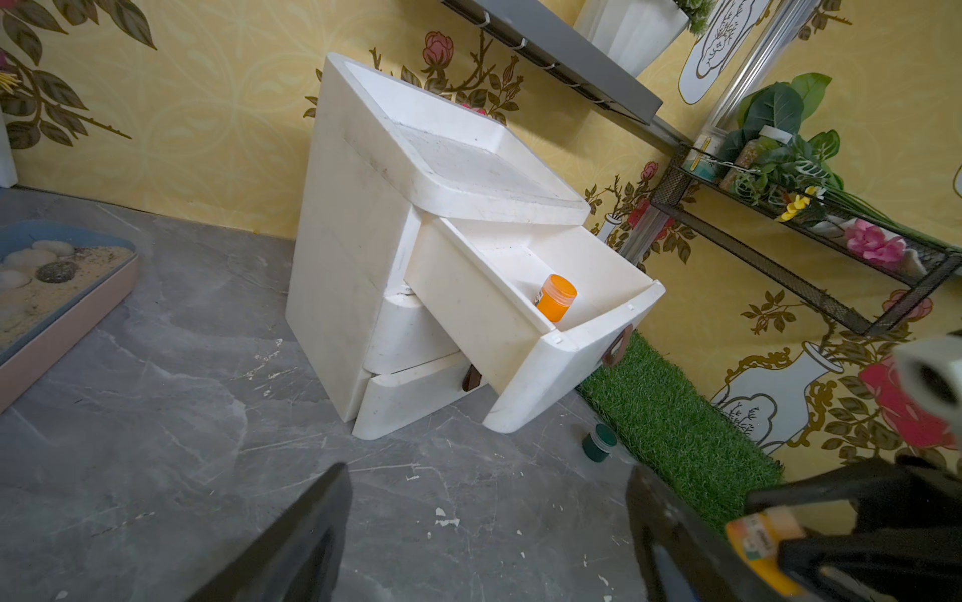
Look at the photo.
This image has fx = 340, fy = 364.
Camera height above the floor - 31.2 centimetres
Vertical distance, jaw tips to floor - 22.9 centimetres
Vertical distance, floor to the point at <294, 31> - 26.6 centimetres
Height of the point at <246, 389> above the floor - 0.0 centimetres
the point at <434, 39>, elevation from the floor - 33.3 centimetres
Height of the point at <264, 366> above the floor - 0.0 centimetres
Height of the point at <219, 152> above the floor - 9.3 centimetres
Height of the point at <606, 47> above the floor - 41.8 centimetres
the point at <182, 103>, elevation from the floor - 14.0 centimetres
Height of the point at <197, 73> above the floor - 18.0 centimetres
